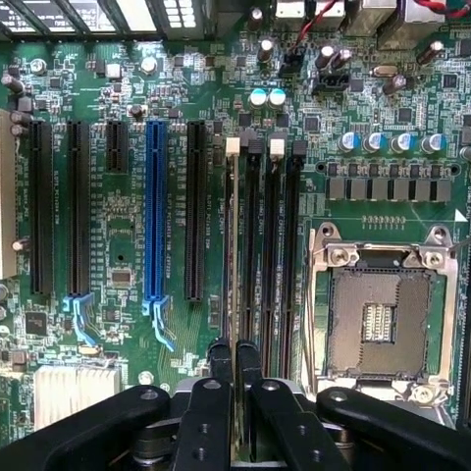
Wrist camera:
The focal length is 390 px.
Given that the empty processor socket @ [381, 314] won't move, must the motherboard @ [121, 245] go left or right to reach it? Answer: Right
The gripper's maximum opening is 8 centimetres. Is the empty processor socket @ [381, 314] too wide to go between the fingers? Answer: Nope
